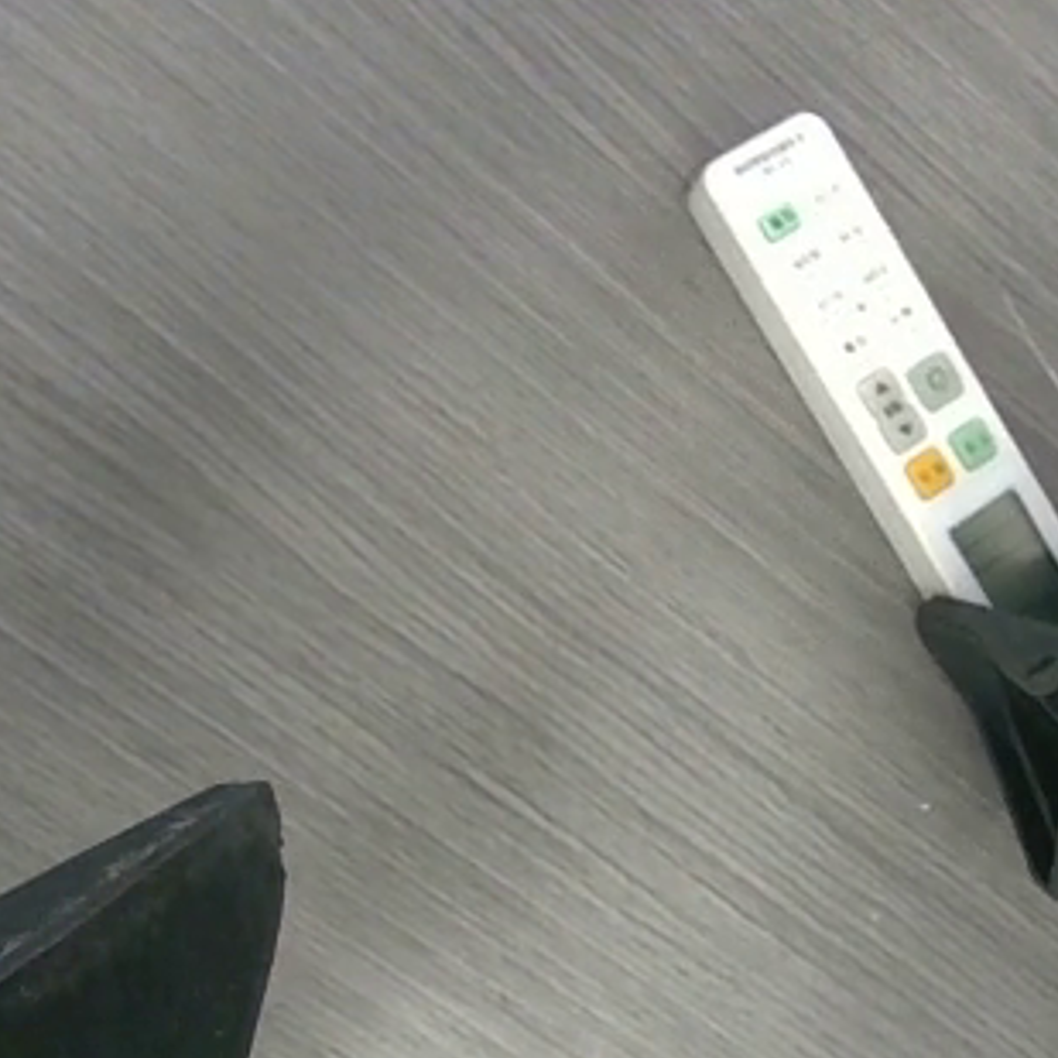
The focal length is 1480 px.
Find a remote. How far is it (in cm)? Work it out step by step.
Position in the image: (792, 220)
Edges: (825, 432), (961, 352)
Size in the image = sqrt((961 - 825)^2 + (432 - 352)^2) = 158 px
Actual size ≈ 3.9 cm
Distance = focal length * actual size / size in the image = 1480 * 3.9 / 158 = 36.5 cm
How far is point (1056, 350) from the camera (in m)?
0.39
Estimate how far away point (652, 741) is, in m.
0.36
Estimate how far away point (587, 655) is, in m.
0.35
